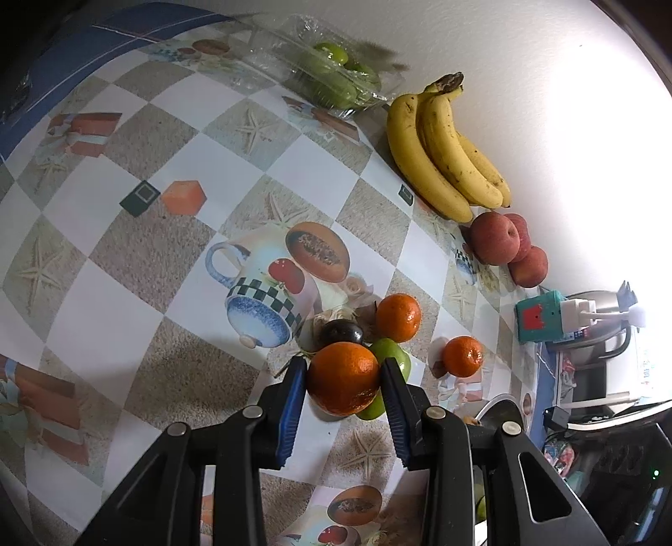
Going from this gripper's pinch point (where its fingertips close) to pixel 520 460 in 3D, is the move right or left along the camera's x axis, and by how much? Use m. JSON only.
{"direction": "right", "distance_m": 0.055}

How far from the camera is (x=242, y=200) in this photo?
6.37 inches

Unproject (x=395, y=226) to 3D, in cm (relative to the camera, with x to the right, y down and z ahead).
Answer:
(5.2, -6.5, 23.4)

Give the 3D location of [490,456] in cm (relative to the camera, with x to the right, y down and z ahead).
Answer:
(4.9, 5.3, 6.2)

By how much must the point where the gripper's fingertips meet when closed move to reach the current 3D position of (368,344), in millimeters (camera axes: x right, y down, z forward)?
(21, 2, 61)

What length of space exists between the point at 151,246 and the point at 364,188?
183mm

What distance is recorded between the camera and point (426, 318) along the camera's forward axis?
232 mm

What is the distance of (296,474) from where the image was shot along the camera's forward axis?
0.140 meters

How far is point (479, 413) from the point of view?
0.667 feet

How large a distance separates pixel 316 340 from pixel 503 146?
1.297 feet

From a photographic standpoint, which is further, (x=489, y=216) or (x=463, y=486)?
(x=489, y=216)

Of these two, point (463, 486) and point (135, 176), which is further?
point (135, 176)

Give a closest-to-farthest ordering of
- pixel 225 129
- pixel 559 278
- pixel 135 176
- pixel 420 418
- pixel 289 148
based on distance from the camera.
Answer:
1. pixel 420 418
2. pixel 135 176
3. pixel 225 129
4. pixel 289 148
5. pixel 559 278

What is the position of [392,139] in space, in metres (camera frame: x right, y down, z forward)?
(0.056, -0.169, 0.239)

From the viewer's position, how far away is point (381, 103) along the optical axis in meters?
0.222

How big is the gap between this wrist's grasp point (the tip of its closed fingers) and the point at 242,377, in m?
0.060

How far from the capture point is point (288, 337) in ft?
0.528

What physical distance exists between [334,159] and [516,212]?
0.364 m

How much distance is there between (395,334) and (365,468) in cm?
10.9

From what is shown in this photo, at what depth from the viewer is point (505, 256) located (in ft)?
0.954

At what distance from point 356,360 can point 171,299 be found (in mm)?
110

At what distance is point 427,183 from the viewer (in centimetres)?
25.4

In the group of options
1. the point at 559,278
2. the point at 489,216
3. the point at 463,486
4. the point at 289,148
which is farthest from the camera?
the point at 559,278

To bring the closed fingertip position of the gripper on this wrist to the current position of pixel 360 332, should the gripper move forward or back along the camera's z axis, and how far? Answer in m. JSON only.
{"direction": "forward", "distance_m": 0.035}

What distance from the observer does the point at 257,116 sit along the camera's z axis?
0.178 metres

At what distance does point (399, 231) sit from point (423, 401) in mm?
179

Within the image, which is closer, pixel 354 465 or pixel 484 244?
pixel 354 465
